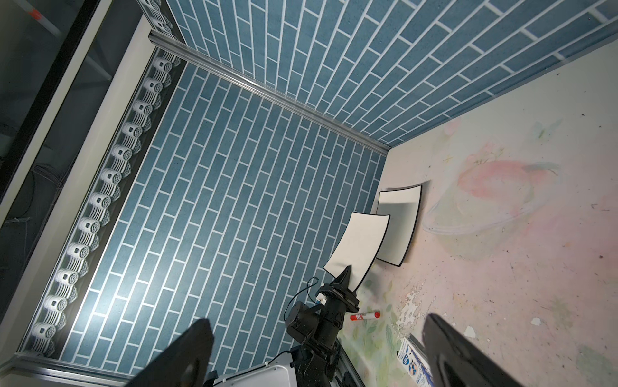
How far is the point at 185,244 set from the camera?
75.8 cm

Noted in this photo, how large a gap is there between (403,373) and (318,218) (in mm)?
525

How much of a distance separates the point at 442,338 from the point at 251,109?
892 mm

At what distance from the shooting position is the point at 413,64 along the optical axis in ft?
1.700

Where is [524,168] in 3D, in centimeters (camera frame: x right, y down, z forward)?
(36.9, -5.7, 38.1)

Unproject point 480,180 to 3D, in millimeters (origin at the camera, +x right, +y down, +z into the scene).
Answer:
(347, -43, 455)

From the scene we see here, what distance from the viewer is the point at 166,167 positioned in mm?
754

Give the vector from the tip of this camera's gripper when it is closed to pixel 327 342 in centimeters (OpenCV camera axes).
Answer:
(3.2, 24.9, 40.5)

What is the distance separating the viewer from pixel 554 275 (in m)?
0.298

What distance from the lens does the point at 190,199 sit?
767mm

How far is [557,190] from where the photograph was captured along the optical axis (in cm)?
32.8

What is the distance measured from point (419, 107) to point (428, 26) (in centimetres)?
24.2

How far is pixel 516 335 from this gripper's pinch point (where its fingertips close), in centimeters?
38.9

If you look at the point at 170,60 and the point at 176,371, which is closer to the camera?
the point at 176,371

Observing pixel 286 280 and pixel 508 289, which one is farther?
pixel 286 280

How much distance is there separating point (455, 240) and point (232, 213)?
687 millimetres

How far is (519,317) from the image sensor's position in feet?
1.043

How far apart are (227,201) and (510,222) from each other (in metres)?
0.779

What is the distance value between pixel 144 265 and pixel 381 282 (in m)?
0.775

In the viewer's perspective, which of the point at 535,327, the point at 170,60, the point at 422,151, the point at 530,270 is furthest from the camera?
the point at 170,60

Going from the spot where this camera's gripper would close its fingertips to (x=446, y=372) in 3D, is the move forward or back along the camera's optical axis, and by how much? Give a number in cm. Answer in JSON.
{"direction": "back", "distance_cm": 2.1}

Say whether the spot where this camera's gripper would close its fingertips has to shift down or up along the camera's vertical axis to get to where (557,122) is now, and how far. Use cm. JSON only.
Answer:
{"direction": "up", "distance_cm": 17.5}

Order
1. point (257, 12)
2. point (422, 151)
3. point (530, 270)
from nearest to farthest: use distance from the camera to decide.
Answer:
point (530, 270)
point (257, 12)
point (422, 151)

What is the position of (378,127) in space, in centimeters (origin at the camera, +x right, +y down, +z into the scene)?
(24.6, -26.5, 82.6)

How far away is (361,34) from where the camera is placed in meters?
0.494

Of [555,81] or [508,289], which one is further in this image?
[555,81]

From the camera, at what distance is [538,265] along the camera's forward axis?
0.319 m
